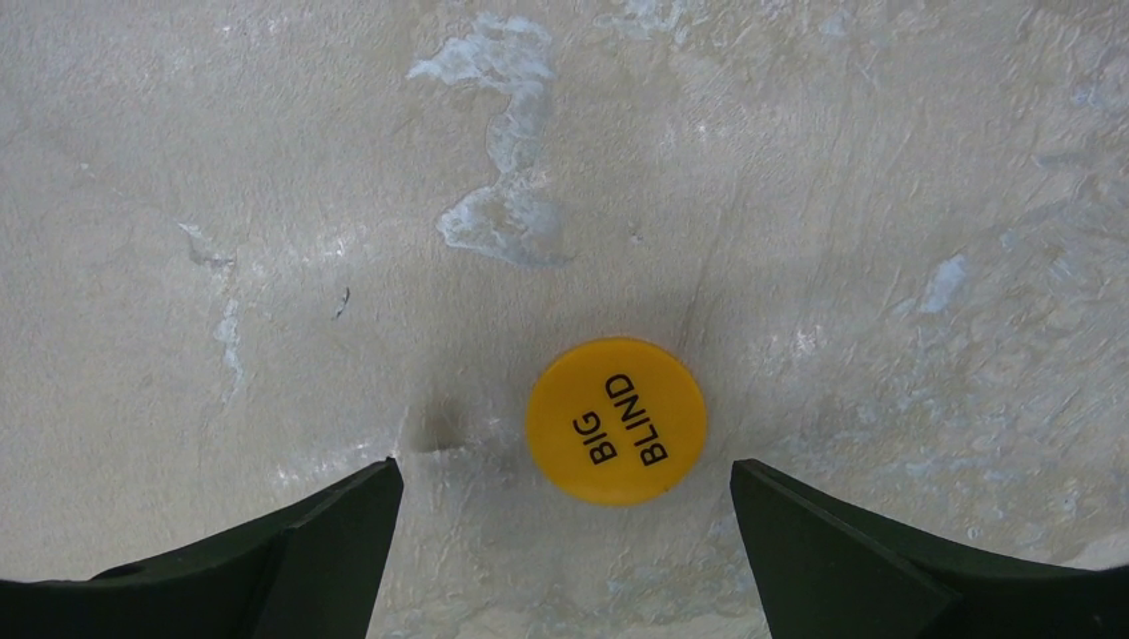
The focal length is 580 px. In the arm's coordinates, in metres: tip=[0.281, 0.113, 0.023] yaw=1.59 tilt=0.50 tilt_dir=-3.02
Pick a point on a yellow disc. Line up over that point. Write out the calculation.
Yellow disc: pixel (617, 406)
Where the gripper would land: (568, 447)
Error right in the picture ≈ 0.012 m
Error up in the picture ≈ 0.013 m
Picture right, in the arm's axes = (cos(yaw), sin(yaw)) = (cos(1.59), sin(1.59)) = (-0.019, 1.000)
Picture up, in the arm's axes = (-sin(yaw), cos(yaw)) = (-1.000, -0.019)
Move = error right × picture right + error up × picture up = 0.012 × (-0.019, 1.000) + 0.013 × (-1.000, -0.019) = (-0.013, 0.012) m
New position = tip + move = (0.281, 0.113) + (-0.013, 0.012) = (0.268, 0.125) m
Length of the move = √((-0.013)² + 0.012²) = 0.018 m
Lined up before the move (within 0.02 m)? 0.018 < 0.02, so yes
